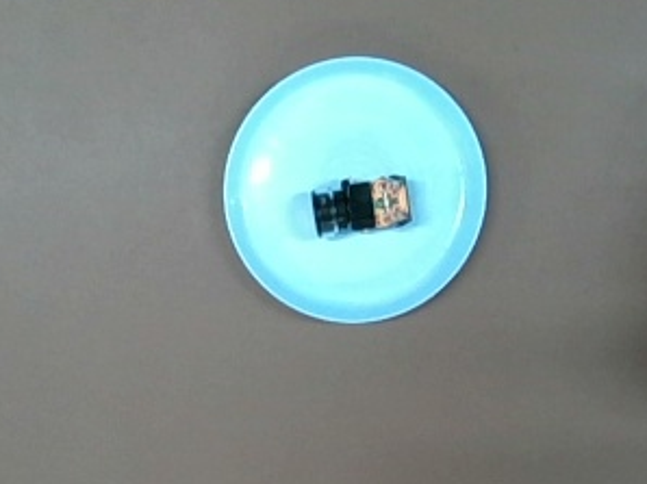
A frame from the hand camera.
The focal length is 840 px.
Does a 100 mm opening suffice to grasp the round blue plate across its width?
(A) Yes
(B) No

B

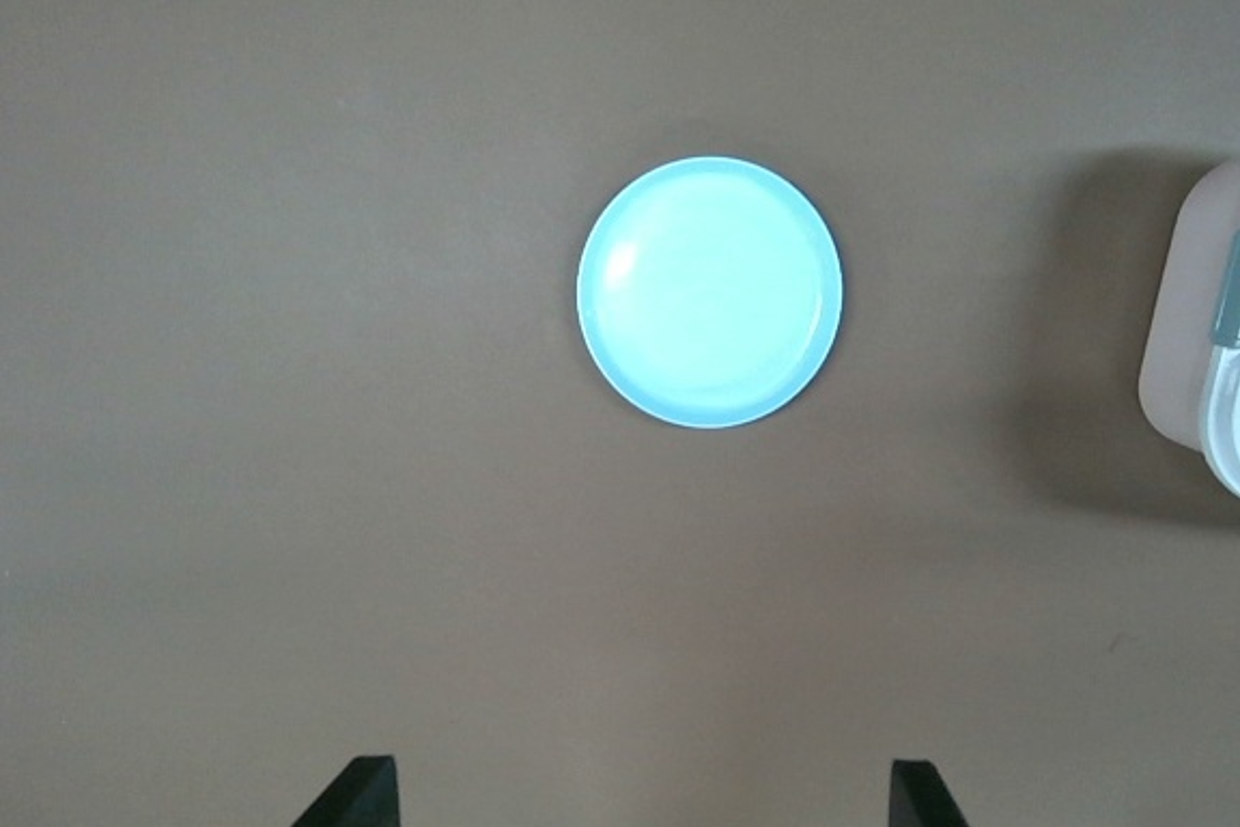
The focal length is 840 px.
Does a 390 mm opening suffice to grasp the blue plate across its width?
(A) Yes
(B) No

A

